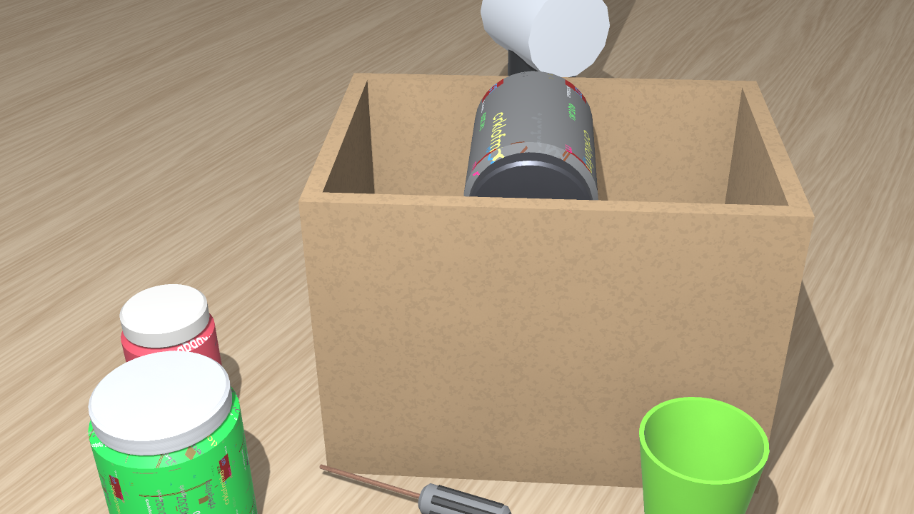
the screwdriver at 438,497 vs pixel 845,93 nearer camera = The screwdriver at 438,497
the jar at 171,437 z-depth = 58 cm
pixel 605,71 camera depth = 135 cm
camera-to-pixel 392,487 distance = 69 cm
true distance pixel 845,93 to the screwdriver at 438,497 = 86 cm
pixel 792,150 camera range = 114 cm
pixel 228,427 camera distance = 61 cm
distance between the jar at 171,437 and pixel 605,71 = 92 cm
